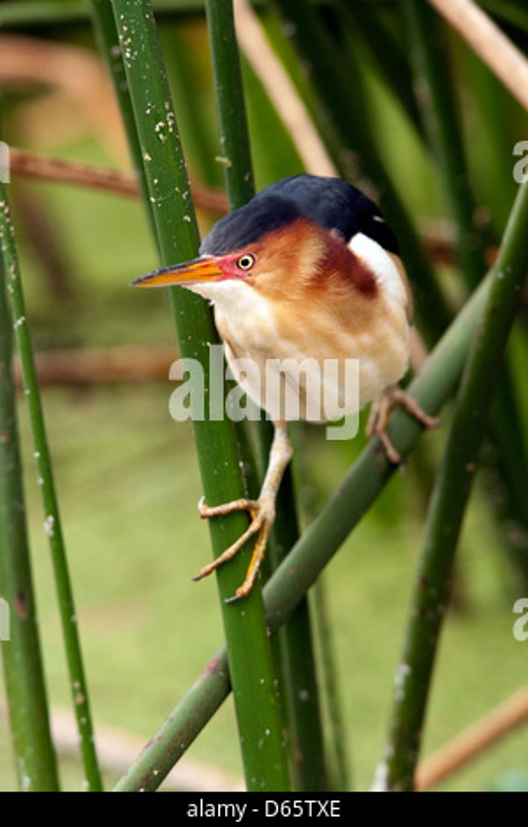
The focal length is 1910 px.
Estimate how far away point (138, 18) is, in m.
0.744
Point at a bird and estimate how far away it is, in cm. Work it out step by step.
Position in the image: (301, 317)
Edges: (245, 595), (315, 176)
Size in the image = √((315 - 245)² + (595 - 176)²) = 425 px
Physical size ≈ 18.0 cm
Depth = focal length · physical size / size in the image = 1910 · 18.0 / 425 = 80.9 cm
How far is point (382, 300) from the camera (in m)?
0.841
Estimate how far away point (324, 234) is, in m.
0.812
